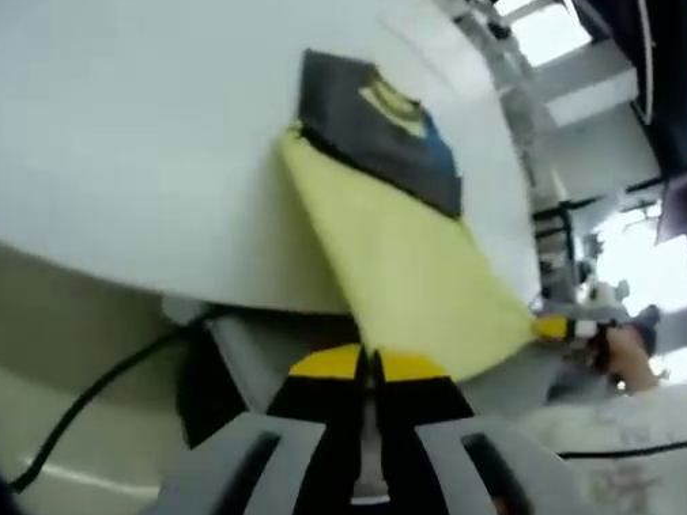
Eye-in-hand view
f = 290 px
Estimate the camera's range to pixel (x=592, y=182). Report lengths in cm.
338.5 centimetres.
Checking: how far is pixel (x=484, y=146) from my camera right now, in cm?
67.1 centimetres.
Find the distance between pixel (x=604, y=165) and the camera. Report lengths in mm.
3175 millimetres.
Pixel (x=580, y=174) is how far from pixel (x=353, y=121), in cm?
530.5 centimetres.
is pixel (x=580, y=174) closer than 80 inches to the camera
No.
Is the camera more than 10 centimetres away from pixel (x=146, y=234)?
Yes.
